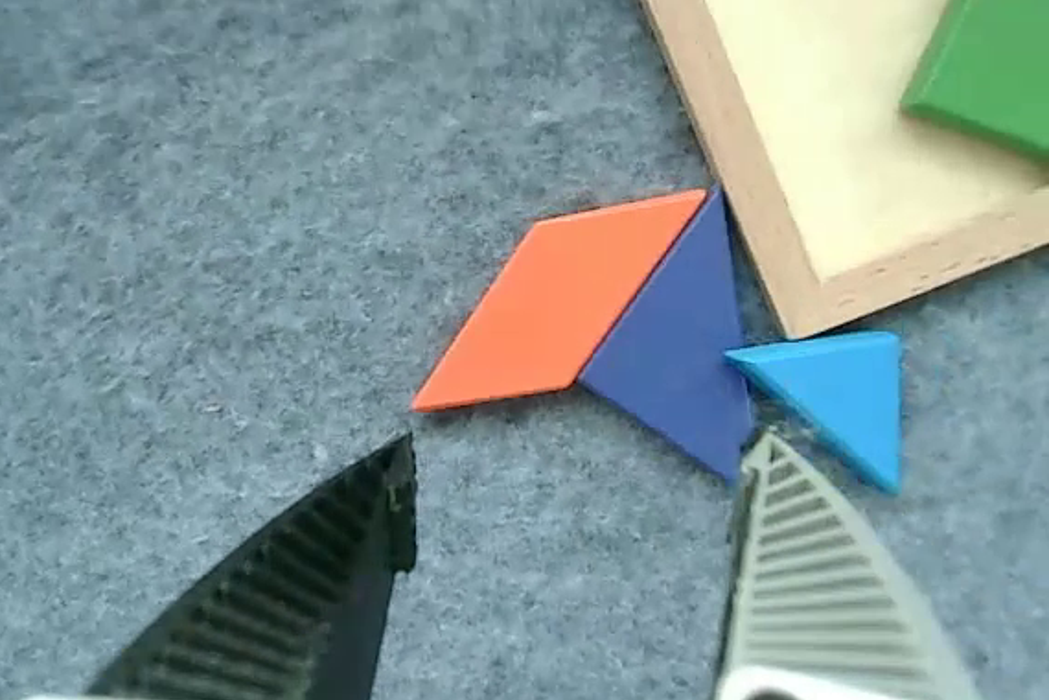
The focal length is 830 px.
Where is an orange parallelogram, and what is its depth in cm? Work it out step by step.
Position in the image: (576, 269)
Edge pixels: (506, 262), (606, 334)
Apparent size = √((606 − 506)² + (334 − 262)²) = 123 px
Actual size ≈ 2.5 cm
Distance = focal length × actual size / apparent size = 830 × 2.5 / 123 = 16.9 cm
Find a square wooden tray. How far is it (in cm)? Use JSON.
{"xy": [794, 8], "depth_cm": 16.0}
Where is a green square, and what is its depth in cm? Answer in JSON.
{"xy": [981, 80], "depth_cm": 15.1}
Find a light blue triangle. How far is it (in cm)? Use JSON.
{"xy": [838, 384], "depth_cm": 16.5}
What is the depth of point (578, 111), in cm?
17.2
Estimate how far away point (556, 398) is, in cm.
18.3
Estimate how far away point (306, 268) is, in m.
0.185
